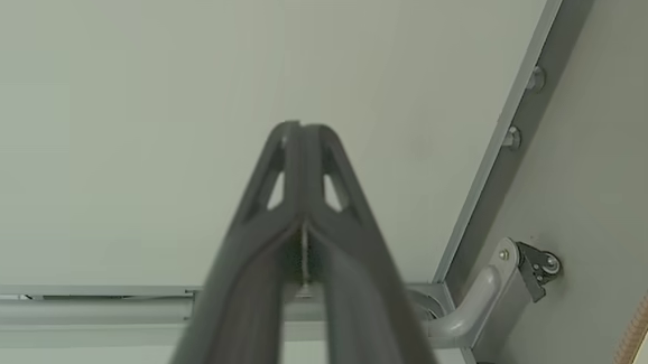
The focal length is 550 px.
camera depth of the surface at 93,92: 0.65 meters
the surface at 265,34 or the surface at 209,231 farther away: The surface at 209,231
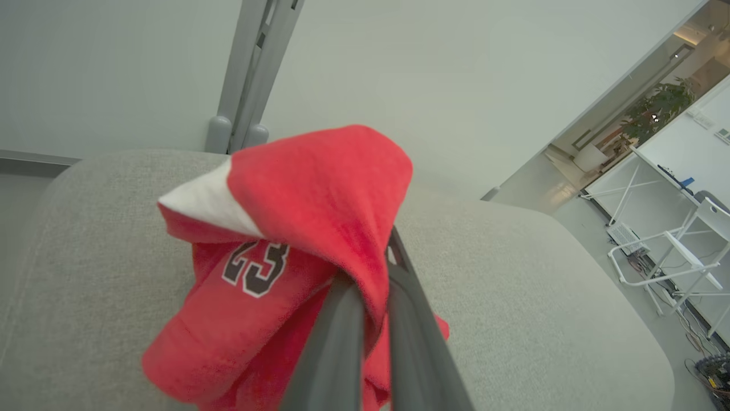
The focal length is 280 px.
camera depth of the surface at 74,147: 0.48 meters
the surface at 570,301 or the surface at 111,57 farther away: The surface at 570,301
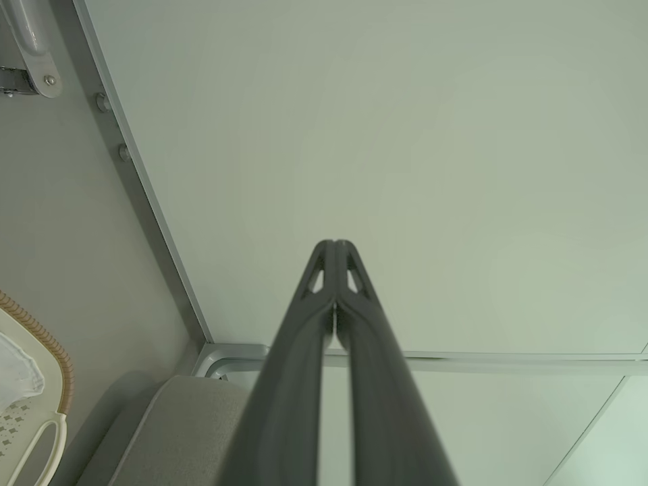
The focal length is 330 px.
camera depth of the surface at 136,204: 0.73 meters
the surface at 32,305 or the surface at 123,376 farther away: The surface at 123,376
